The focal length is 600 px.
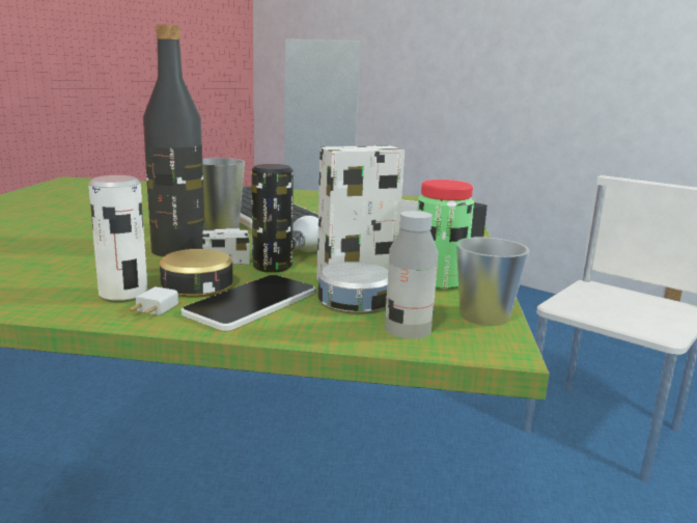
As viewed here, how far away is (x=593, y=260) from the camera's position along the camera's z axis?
2.241 metres

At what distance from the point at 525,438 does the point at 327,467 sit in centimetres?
70.2

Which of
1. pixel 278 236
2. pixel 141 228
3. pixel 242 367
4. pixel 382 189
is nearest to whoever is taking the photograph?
pixel 242 367

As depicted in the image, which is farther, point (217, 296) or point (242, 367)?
point (217, 296)

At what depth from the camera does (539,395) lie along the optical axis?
554 millimetres

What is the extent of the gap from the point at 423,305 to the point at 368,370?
0.085 meters

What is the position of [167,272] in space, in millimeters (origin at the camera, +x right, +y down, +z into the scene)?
(-206, 12, 678)

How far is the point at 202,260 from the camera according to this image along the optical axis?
0.699m

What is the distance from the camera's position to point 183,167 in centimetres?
78.9

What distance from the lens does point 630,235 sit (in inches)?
84.35

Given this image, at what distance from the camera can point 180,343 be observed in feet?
1.906

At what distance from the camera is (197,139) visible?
2.621 feet

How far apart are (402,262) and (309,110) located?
5.360ft

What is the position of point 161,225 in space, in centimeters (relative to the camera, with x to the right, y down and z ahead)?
(-25.4, -4.9, 80.9)

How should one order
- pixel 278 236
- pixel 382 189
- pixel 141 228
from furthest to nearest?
pixel 278 236
pixel 382 189
pixel 141 228

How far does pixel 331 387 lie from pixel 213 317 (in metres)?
1.798

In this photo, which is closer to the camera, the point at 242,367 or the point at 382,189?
the point at 242,367

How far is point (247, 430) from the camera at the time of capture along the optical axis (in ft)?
6.727

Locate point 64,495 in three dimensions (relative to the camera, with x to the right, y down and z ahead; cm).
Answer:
(-81.3, 67.0, 169.5)

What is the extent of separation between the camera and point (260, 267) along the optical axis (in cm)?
77.4

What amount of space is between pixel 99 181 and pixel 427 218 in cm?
34.4

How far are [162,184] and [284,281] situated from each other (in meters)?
0.224

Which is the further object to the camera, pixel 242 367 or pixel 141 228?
pixel 141 228
